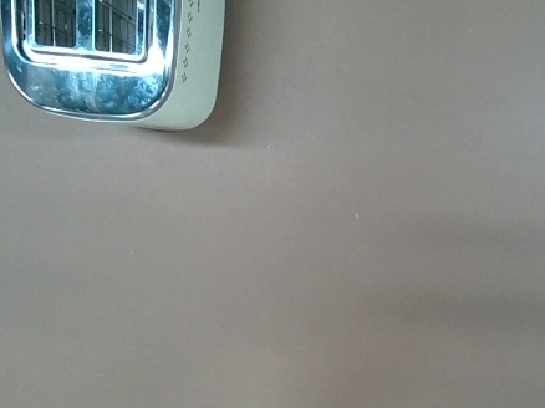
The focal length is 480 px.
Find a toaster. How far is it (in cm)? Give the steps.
Location: (112, 37)
Edges: (3, 42), (222, 42)
Size in pixels = 222 − 3 = 219 px
Physical size ≈ 20.9 cm
Distance from the camera = focal length × physical size ÷ size in pixels = 480 × 20.9 ÷ 219 = 45.8 cm
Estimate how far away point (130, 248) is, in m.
0.632
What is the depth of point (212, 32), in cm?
51.4
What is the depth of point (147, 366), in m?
0.666
